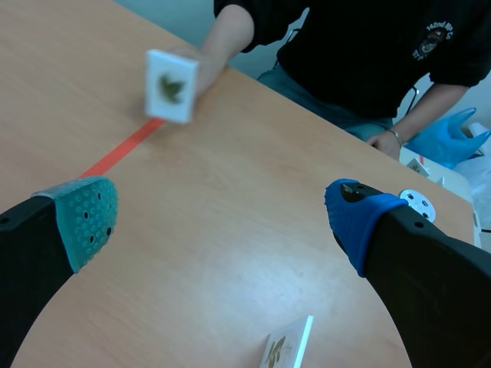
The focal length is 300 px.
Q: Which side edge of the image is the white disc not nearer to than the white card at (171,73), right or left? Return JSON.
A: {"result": "left"}
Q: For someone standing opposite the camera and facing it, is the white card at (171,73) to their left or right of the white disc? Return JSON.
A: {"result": "right"}
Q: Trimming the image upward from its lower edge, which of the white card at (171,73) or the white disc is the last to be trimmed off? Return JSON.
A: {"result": "the white card"}
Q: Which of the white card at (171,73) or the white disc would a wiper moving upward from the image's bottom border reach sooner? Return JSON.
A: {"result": "the white disc"}
